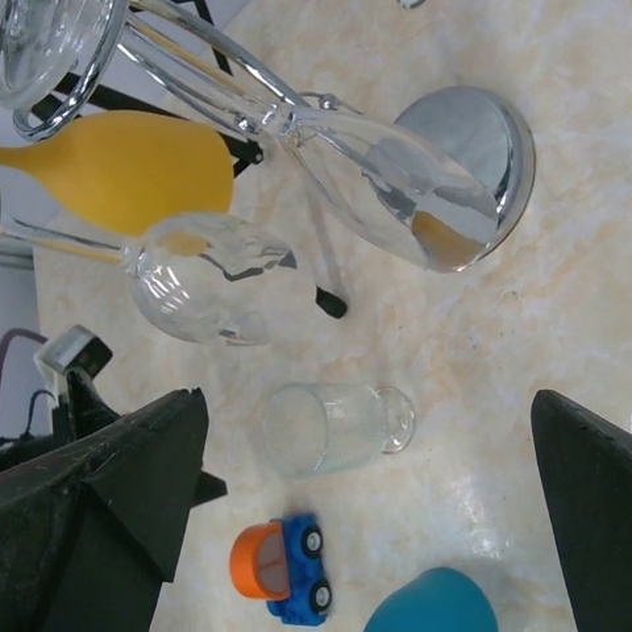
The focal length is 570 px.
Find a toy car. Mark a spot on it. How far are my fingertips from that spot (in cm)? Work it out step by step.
Where the fingertips would meet: at (364, 398), depth ≈ 14.9 cm
Toy car: at (275, 566), depth ≈ 49.4 cm
Forward = object depth - fingertip depth = 49.4 - 14.9 = 34.5 cm
Right of the fingertips ≈ -8.6 cm
Down from the fingertips ≈ 19.4 cm
Distance = √(forward² + right² + down²) = √(34.5² + (-8.6)² + 19.4²) = 40.5 cm
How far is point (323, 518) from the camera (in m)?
0.53
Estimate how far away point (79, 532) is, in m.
0.09
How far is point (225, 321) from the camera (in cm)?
29.5
